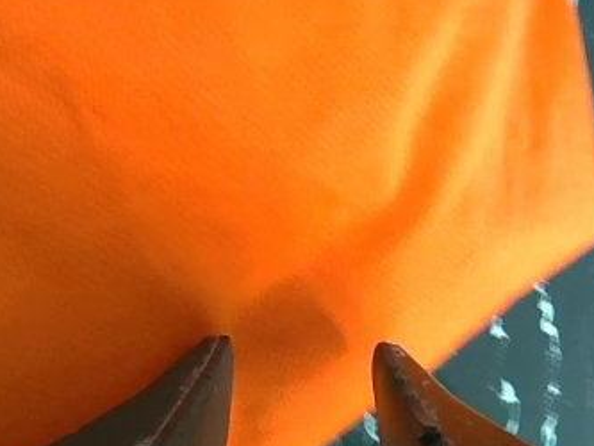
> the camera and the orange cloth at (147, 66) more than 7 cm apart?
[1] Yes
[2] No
1
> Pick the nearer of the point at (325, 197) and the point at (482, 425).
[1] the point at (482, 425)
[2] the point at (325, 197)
1
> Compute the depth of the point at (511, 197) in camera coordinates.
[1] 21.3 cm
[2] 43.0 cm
1
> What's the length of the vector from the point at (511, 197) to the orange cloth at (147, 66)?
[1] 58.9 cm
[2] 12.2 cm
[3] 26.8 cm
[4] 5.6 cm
2
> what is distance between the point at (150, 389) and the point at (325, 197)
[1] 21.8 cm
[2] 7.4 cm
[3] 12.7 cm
2
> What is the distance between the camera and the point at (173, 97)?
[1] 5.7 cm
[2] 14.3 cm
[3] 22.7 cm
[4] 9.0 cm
2
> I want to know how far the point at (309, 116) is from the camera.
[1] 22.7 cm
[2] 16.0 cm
2
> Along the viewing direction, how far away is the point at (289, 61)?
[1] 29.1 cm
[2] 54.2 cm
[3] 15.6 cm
3
